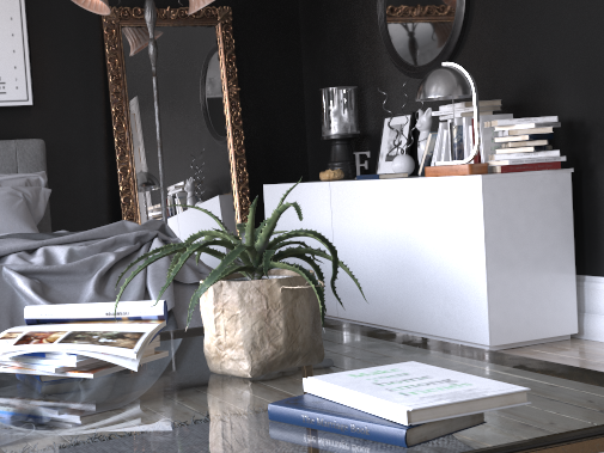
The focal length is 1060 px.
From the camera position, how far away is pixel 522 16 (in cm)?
591

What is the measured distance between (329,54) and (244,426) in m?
6.25

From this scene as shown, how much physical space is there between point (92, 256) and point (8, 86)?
9.28 ft

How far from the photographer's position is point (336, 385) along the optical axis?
171cm

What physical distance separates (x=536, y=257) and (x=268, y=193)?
2369 millimetres

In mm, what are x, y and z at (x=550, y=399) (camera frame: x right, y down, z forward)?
(404, 284, 1772)

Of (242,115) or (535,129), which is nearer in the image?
(535,129)

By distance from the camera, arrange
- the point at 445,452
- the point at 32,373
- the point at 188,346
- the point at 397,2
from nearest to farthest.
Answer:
the point at 445,452, the point at 32,373, the point at 188,346, the point at 397,2

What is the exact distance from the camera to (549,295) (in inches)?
215

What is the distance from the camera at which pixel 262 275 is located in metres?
2.15

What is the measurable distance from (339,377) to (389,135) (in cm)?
536

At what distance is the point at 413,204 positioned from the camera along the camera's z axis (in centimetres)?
578

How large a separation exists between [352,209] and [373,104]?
119cm

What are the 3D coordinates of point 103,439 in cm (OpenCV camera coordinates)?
(-31, 33, 164)

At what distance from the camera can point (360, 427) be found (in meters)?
1.57

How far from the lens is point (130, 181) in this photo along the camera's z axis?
7327 millimetres

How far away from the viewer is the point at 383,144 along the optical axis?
709 cm

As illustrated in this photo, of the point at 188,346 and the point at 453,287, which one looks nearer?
the point at 188,346

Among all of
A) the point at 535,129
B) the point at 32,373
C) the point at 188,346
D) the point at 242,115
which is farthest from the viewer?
the point at 242,115

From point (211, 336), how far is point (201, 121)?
5.61 metres

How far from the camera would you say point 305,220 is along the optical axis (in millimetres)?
6867

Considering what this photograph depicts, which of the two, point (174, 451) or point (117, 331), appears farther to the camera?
point (117, 331)

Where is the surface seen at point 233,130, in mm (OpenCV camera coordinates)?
(-497, -694, 7707)
